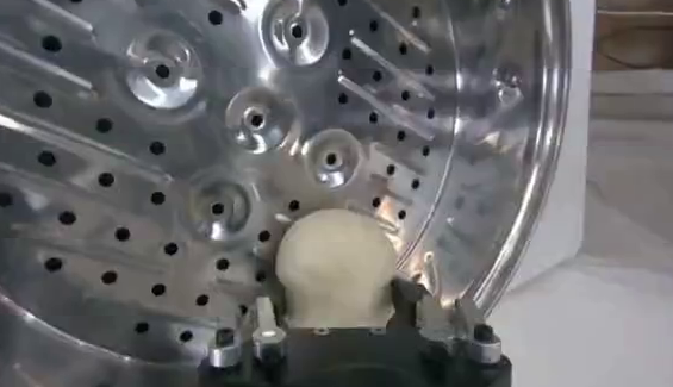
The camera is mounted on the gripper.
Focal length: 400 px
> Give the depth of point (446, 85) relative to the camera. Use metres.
Roughly 0.261 metres.
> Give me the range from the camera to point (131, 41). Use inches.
It's about 6.8 inches away.
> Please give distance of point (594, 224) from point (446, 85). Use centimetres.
Best guess: 63.7 centimetres.
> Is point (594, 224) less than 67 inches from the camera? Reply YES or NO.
YES.
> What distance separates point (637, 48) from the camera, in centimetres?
108.2 centimetres, roughly.
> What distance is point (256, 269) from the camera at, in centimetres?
The depth is 22.3 centimetres.
